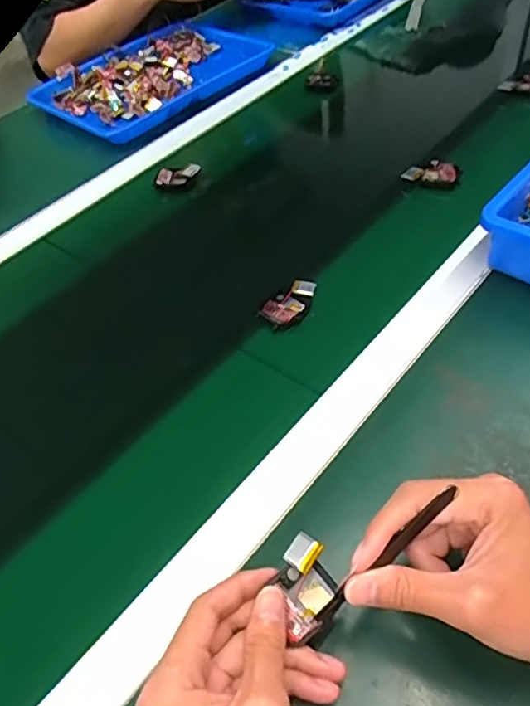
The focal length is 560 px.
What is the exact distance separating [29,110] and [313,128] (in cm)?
189.6

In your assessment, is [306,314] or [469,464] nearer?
[469,464]

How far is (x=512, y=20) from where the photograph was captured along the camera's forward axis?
1.504m

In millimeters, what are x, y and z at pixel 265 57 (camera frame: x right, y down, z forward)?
(1, -450, 865)

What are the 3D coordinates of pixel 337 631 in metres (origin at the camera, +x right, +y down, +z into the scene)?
(0.046, 0.179, 0.360)

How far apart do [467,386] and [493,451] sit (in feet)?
0.207

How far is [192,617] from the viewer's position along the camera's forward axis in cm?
29.7

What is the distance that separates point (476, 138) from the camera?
76.4 cm

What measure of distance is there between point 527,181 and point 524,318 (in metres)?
0.161

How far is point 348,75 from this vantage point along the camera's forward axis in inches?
86.80

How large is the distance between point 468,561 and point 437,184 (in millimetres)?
463

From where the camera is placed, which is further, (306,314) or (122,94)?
(122,94)

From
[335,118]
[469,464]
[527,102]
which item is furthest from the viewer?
[335,118]

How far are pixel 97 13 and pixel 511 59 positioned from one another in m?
1.227

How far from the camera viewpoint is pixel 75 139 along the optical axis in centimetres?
80.3

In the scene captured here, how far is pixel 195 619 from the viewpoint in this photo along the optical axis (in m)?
0.296

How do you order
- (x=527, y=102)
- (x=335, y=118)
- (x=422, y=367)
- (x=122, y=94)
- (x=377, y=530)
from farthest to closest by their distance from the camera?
(x=335, y=118)
(x=122, y=94)
(x=527, y=102)
(x=422, y=367)
(x=377, y=530)

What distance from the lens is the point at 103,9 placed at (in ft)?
3.088

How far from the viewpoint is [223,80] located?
83.8cm

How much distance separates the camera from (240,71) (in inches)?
33.58

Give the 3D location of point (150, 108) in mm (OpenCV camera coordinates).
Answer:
(-163, -348, 808)

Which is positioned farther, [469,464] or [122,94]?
[122,94]

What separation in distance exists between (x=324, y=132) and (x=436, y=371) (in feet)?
7.632
